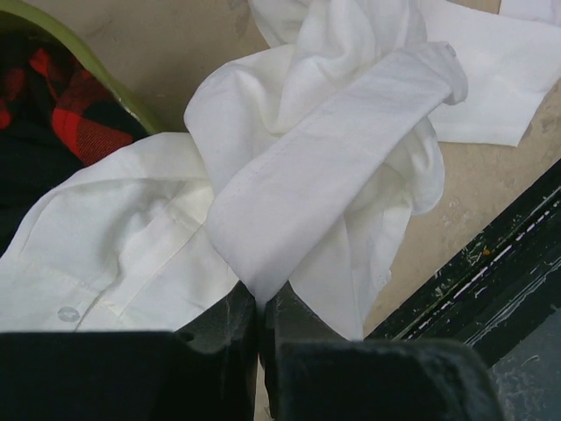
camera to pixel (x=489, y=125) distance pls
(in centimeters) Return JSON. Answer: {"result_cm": 39.8}
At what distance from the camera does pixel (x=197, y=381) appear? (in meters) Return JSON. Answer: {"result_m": 0.043}
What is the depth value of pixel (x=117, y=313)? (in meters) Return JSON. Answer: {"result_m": 0.206}
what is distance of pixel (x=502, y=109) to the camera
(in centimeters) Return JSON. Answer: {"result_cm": 39.3}
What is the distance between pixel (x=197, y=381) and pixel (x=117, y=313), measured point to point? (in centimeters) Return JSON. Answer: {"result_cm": 19.1}
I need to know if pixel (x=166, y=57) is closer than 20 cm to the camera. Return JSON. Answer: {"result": false}
